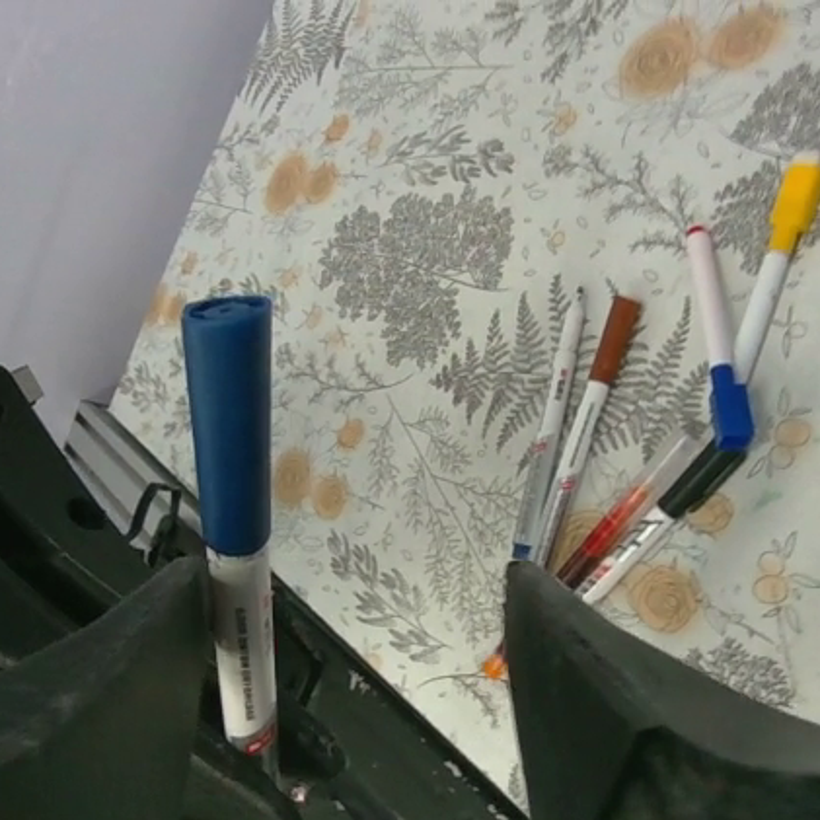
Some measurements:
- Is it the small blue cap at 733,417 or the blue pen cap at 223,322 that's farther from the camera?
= small blue cap
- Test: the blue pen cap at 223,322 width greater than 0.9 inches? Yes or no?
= No.
